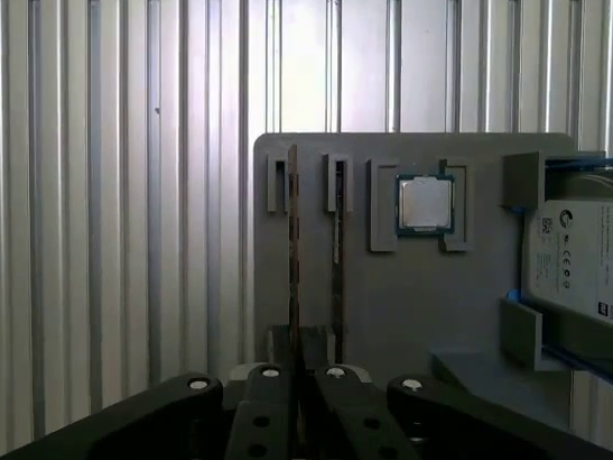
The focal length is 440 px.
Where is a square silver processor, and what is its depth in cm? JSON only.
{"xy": [424, 195], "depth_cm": 27.1}
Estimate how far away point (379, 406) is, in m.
0.094
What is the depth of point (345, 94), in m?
0.288
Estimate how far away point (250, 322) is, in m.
0.294
